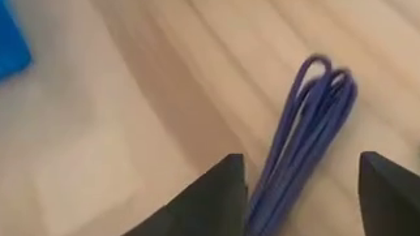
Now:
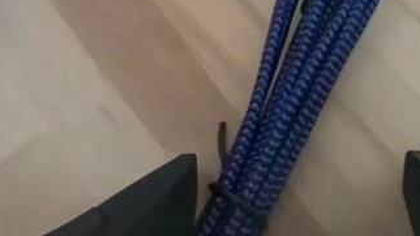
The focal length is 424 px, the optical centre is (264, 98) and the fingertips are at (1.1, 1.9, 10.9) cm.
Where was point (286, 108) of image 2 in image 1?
[289, 170]
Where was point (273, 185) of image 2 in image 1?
[279, 217]
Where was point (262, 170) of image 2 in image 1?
[271, 209]
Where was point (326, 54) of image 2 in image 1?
[317, 138]
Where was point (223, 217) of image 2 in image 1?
out of view
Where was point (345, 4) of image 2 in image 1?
[329, 111]
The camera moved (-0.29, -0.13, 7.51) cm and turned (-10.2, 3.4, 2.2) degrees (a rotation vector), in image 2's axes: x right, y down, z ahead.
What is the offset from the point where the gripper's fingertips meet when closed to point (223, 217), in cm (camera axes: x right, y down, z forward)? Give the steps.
In image 1: out of view, so can't triangulate
Estimated depth ~ 10.9 cm
Right of the camera = (x - centre x) * depth / focal length = (223 - 264) * 10.9 / 424 = -1.1 cm
Down from the camera = (y - centre y) * depth / focal length = (217 - 98) * 10.9 / 424 = 3.1 cm
From the fingertips = (right, down, depth) - fingertips = (-1.1, 3.1, 10.9) - (1.1, 1.9, 10.9) = (-2.2, 1.2, 0.0) cm
Between the fingers? maybe
